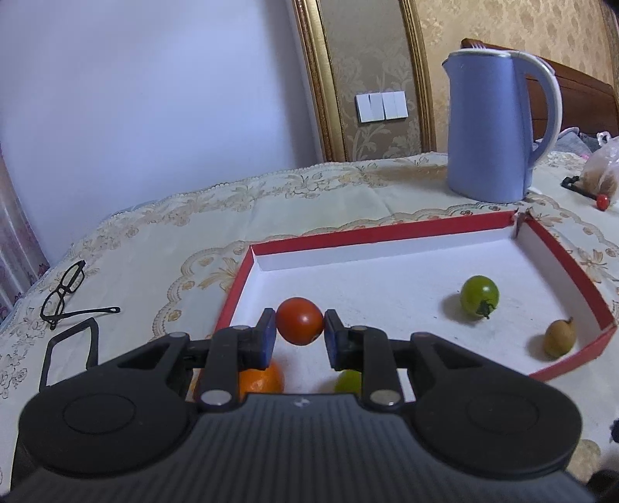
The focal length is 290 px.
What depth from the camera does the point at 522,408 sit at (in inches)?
1.76

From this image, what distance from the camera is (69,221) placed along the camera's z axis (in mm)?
863

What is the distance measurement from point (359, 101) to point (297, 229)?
2.029 ft

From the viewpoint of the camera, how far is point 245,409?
0.189ft

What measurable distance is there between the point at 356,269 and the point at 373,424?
24.8cm

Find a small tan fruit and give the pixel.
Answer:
(559, 337)

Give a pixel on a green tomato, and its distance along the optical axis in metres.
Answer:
(479, 295), 0.193 metres

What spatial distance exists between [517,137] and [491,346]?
1.053 feet

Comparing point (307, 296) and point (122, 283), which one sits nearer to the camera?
point (307, 296)

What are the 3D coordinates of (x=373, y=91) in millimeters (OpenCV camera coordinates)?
(229, -489, 805)

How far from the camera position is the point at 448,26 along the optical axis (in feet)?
2.478

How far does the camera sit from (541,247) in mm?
229

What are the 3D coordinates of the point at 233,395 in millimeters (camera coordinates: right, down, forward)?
(-17, 37, 62)

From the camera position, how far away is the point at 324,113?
2.638 feet

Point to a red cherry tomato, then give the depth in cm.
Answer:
(299, 320), 13.9 cm

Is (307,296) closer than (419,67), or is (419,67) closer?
(307,296)

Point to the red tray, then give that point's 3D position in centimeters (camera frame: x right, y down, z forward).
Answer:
[387, 231], at (9.0, -1.4, 29.5)

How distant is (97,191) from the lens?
847mm

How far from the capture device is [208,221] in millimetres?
489

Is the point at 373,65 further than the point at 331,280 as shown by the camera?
Yes

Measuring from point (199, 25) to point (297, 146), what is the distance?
1.797ft
